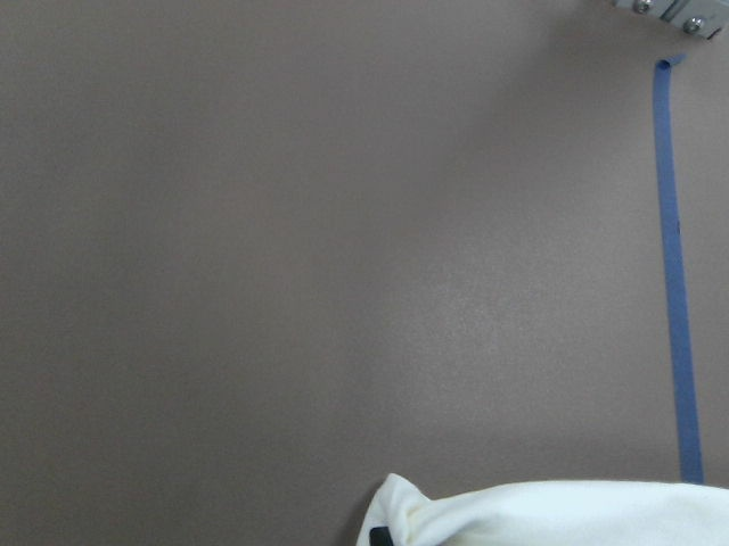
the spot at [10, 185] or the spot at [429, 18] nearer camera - The spot at [10, 185]
